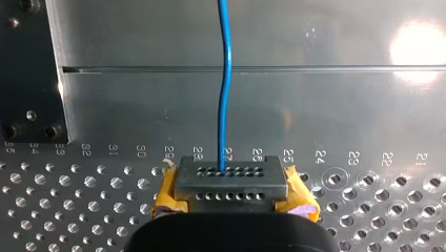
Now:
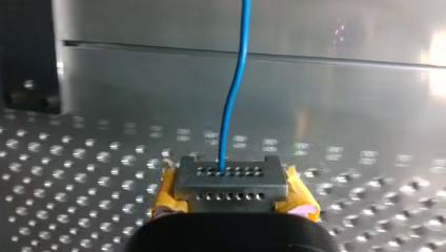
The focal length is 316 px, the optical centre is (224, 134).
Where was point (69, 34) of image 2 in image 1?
[70, 60]
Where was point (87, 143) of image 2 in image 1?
[97, 169]
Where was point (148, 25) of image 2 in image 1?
[153, 45]
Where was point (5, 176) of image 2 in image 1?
[10, 212]
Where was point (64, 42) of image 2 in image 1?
[65, 69]
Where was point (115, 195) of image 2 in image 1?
[129, 220]
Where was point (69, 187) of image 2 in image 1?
[81, 216]
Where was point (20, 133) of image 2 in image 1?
[23, 167]
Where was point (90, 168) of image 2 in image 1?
[102, 195]
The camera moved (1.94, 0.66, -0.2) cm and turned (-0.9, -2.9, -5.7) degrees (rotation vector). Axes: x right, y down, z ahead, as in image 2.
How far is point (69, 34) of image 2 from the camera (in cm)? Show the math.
In image 1: (70, 60)
Lens distortion: small
Corrected for the turn = (70, 60) rotated by (0.9, 2.9, 5.7) degrees = (97, 43)
Parallax in x = 97 - 69 = 28 px
Pixels from centre = 97 - 224 = -127 px
Depth = (focal length × move right - pixels from centre × move ahead) / parallax = (316 × 1.94 - (-127) × (-0.2)) / 28 = (613.04 - 25.4) / 28 = 587.64 / 28 = 21.0 cm
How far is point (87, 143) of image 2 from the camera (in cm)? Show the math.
In image 1: (97, 169)
Lens distortion: small
Corrected for the turn = (97, 169) rotated by (0.9, 2.9, 5.7) degrees = (113, 152)
Parallax in x = 113 - 87 = 26 px
Pixels from centre = 113 - 224 = -111 px
Depth = (focal length × move right - pixels from centre × move ahead) / parallax = (316 × 1.94 - (-111) × (-0.2)) / 26 = (613.04 - 22.2) / 26 = 590.84 / 26 = 22.7 cm
